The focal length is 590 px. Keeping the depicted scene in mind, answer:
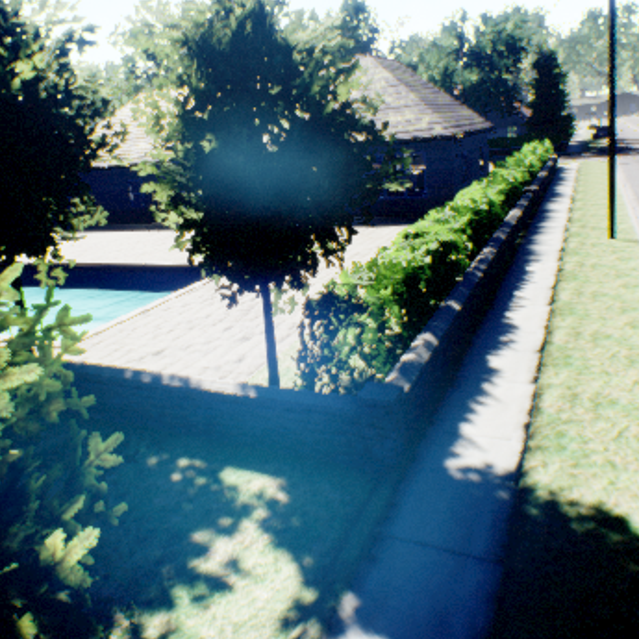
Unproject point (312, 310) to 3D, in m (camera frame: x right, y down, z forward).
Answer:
(-0.14, -0.18, 8.76)

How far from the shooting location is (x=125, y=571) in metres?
6.12

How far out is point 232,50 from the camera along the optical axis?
7.33 metres

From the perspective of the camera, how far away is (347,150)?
7.72 meters

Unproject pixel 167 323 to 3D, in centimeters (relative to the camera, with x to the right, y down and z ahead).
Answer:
(-367, 4, 1398)

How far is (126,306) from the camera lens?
22045 millimetres

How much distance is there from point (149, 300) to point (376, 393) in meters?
16.0

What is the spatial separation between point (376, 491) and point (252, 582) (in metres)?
1.80

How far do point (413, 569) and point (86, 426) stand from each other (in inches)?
219

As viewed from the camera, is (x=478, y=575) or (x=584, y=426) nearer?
(x=478, y=575)

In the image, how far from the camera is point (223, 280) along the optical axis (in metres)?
17.7

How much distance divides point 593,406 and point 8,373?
7.58 meters

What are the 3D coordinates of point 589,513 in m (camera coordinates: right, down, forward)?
(2.64, 1.87, 6.49)

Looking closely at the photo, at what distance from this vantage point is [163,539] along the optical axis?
6.55 m

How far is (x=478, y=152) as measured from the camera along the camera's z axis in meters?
31.3

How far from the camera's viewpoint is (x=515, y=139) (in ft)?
190

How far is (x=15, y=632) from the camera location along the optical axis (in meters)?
3.80

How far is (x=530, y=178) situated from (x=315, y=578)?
27074 mm

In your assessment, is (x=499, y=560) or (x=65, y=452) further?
(x=65, y=452)

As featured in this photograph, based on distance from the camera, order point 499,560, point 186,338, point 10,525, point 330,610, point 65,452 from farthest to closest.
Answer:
1. point 186,338
2. point 65,452
3. point 499,560
4. point 330,610
5. point 10,525

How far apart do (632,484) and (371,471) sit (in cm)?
276

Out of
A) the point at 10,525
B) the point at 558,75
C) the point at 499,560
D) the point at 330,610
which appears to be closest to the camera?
the point at 10,525
